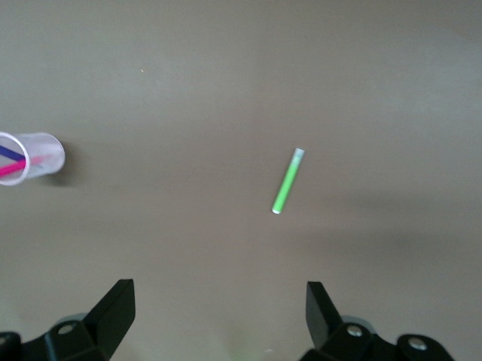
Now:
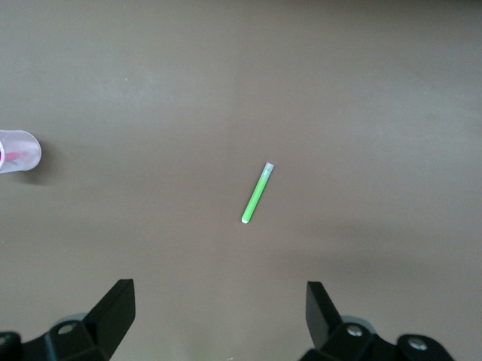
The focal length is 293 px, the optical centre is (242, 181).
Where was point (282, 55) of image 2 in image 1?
[306, 28]
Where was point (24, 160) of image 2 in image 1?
[49, 163]
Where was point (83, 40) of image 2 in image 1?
[95, 33]
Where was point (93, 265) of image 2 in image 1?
[125, 263]
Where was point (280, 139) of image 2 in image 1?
[309, 122]
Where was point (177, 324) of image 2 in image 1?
[213, 318]
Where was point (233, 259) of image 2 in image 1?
[266, 250]
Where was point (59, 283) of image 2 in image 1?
[94, 282]
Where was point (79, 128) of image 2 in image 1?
[99, 126]
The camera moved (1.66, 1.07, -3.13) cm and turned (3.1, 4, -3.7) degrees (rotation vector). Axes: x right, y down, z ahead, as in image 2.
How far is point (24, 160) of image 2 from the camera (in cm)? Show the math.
Match in image 1: (49, 163)
Lens distortion: small
With the camera's turn undone = (49, 163) rotated by (-3.1, -4, 3.7) degrees = (20, 165)
Shift in y = 165 - 160 = 5 px, too small to triangulate
Depth by eye ≈ 55.2 cm
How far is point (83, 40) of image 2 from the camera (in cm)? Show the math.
Match in image 1: (95, 33)
Lens distortion: small
With the camera's turn undone = (95, 33) rotated by (-3.1, -4, 3.7) degrees = (82, 38)
Shift in y = 38 - 40 = -2 px, too small to triangulate
Depth by eye ≈ 56.5 cm
